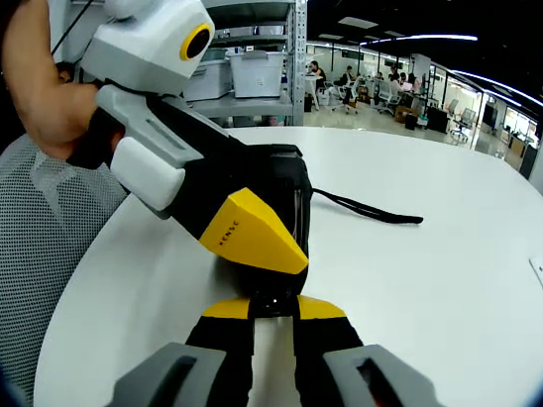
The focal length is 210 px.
1. What's the distance from my viewpoint to the spot at pixel 443,226? (in inches) Number only.
7.3
2. Is the spot at pixel 290,112 less than 70 inches out from the lens?
yes
3. distance the spot at pixel 443,226 and the spot at pixel 429,213
(in inches) Number only.
1.0
4. Estimate depth: the spot at pixel 230,264. (in inches) Number only.
6.4
5. From this vantage point, how far off is the spot at pixel 131,269? (in inches) Number only.
5.9
